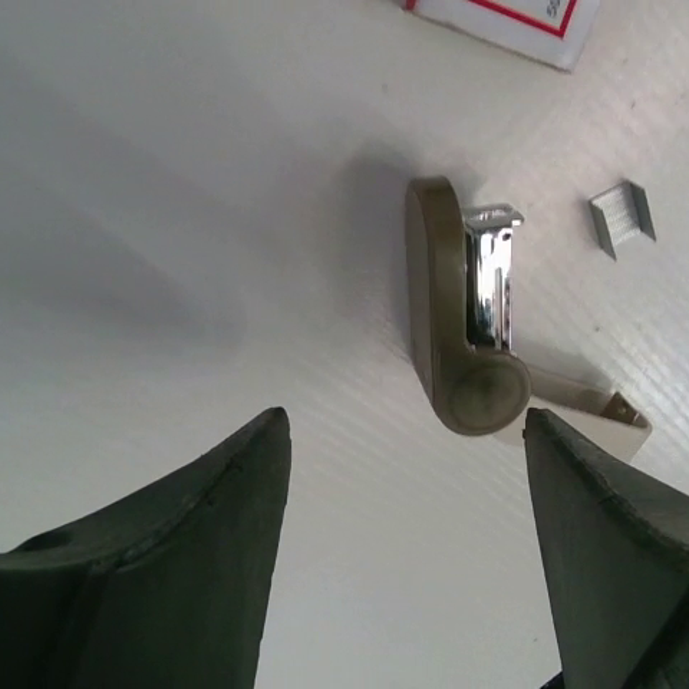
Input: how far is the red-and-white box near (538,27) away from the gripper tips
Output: Something like 9.2cm.
